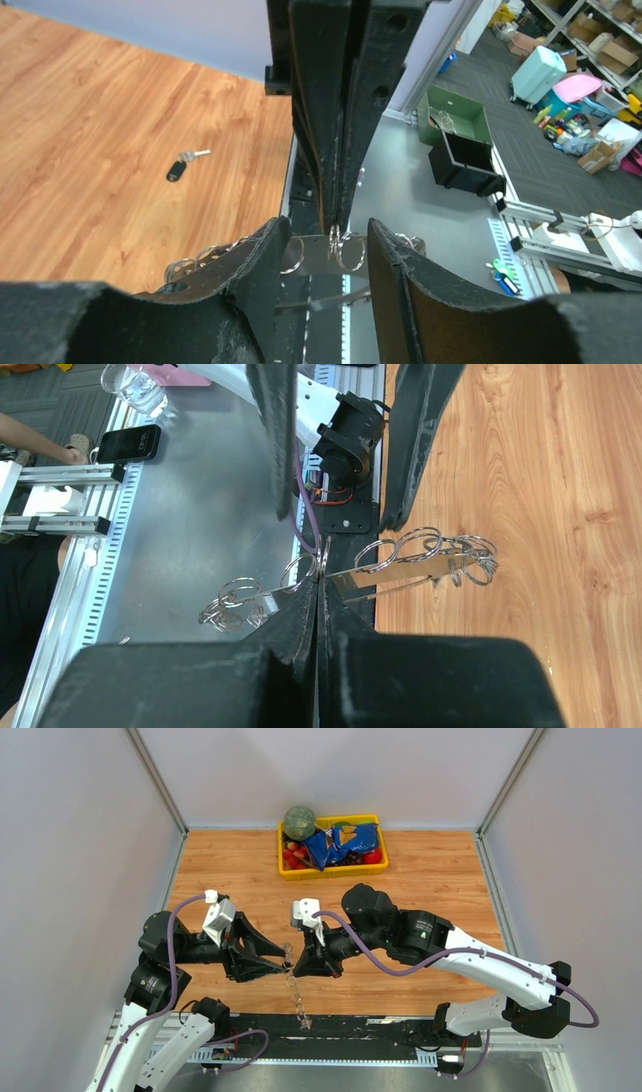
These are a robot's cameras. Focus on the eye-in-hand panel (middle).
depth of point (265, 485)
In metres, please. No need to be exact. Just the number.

0.56

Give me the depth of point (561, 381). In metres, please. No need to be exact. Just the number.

0.49

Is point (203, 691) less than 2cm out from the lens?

no

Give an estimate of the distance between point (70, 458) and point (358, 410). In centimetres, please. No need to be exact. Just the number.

204

